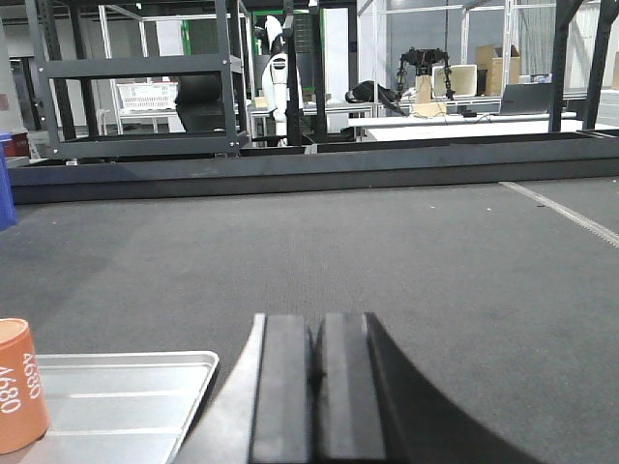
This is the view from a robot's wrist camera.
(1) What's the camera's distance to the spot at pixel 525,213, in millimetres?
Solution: About 808 mm
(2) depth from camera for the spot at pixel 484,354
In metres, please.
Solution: About 0.419 m
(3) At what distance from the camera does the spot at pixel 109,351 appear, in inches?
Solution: About 17.9 in
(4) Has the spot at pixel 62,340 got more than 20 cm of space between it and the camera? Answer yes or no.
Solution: Yes
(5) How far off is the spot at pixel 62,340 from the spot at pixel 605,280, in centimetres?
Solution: About 59.1 cm
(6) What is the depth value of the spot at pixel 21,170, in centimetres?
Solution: About 105.3 cm
